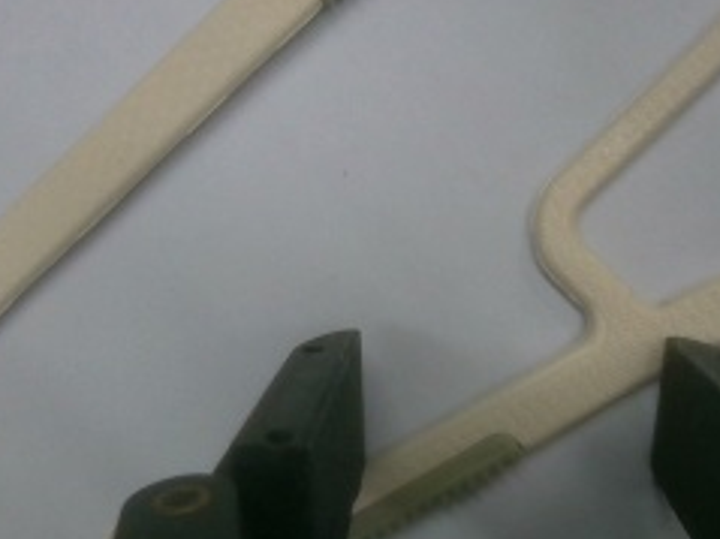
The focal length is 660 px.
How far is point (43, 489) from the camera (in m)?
0.09
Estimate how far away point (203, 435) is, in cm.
9.2
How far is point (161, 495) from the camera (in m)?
0.07
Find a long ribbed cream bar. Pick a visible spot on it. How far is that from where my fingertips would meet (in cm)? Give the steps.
Where the fingertips would meet: at (502, 375), depth ~ 11.2 cm
Long ribbed cream bar: at (134, 143), depth ~ 9.3 cm
Ahead = object depth - fingertip depth = 9.3 - 11.2 = -1.9 cm
Right of the fingertips ~ -5.4 cm
Down from the fingertips ~ -3.4 cm
Distance = sqrt(ahead**2 + right**2 + down**2) = sqrt((-1.9)**2 + (-5.4)**2 + (-3.4)**2) = 6.7 cm
